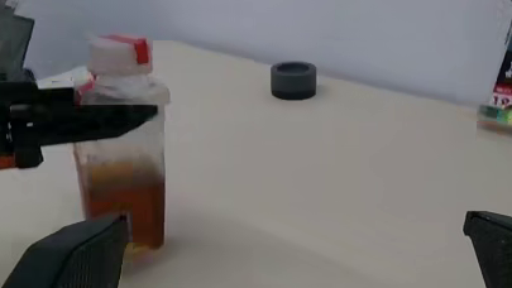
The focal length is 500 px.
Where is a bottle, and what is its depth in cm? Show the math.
Position in the image: (120, 169)
Edges: (75, 145), (163, 148)
Size in pixels = sqrt((163 - 75)**2 + (148 - 145)**2) = 88 px
Actual size ~ 5.5 cm
Depth = focal length * actual size / size in pixels = 500 * 5.5 / 88 = 31.2 cm
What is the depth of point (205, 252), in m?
0.39
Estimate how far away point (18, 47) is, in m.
0.29
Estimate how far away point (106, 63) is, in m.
0.29
